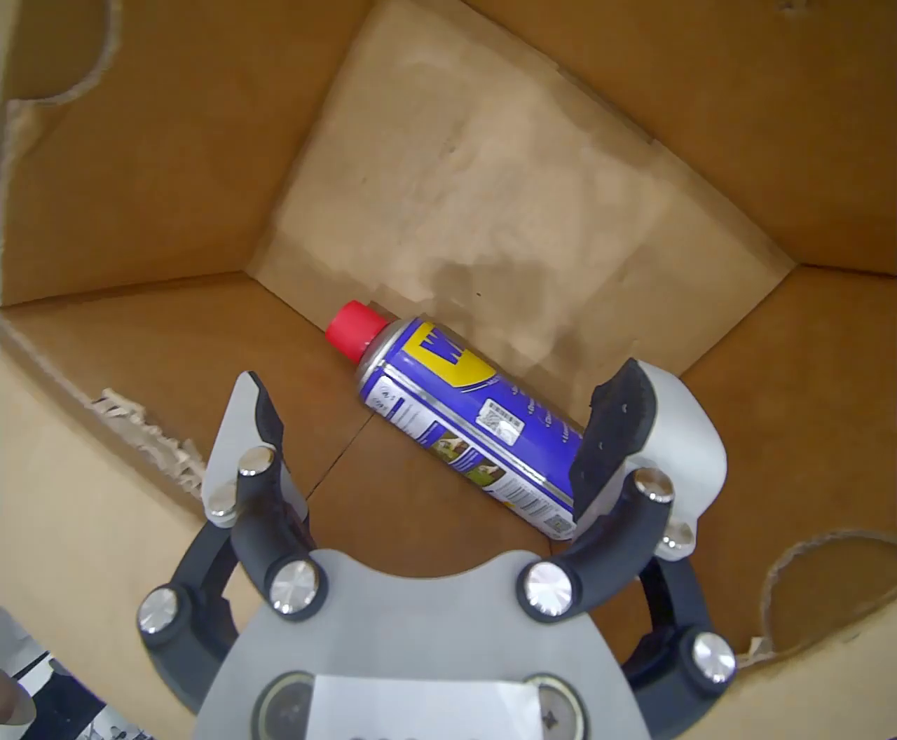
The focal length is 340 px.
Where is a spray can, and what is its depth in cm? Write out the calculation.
Position in the image: (418, 378)
Edges: (434, 453), (494, 369)
Size in pixels = √((494 - 434)² + (453 - 369)²) = 103 px
Actual size ≈ 6.1 cm
Depth = focal length × actual size / size in pixels = 340 × 6.1 / 103 = 20.1 cm
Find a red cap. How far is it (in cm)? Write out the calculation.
Position in the image: (356, 324)
Edges: (338, 349), (370, 308)
Size in pixels = √((370 - 338)² + (349 - 308)²) = 52 px
Actual size ≈ 3.2 cm
Depth = focal length × actual size / size in pixels = 340 × 3.2 / 52 = 20.9 cm
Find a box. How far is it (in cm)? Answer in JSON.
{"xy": [586, 186], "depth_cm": 19.0}
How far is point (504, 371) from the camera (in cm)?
23.7
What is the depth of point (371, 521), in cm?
16.6
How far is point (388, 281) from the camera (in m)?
0.236
